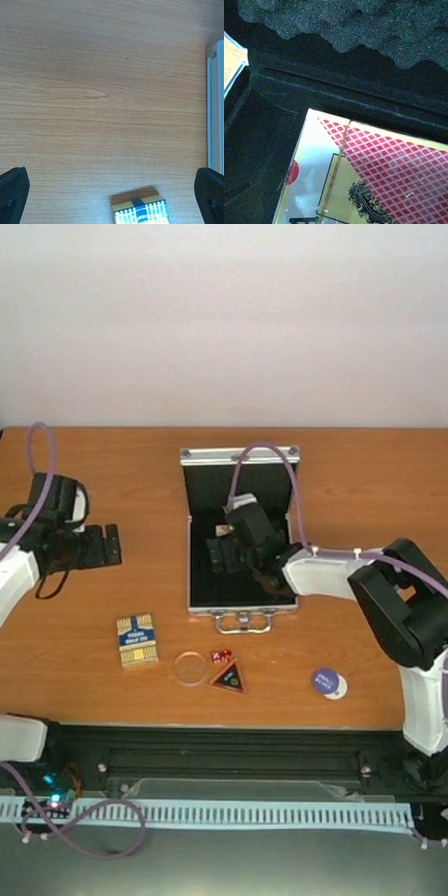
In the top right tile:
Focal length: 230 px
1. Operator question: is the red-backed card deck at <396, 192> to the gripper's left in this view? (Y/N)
N
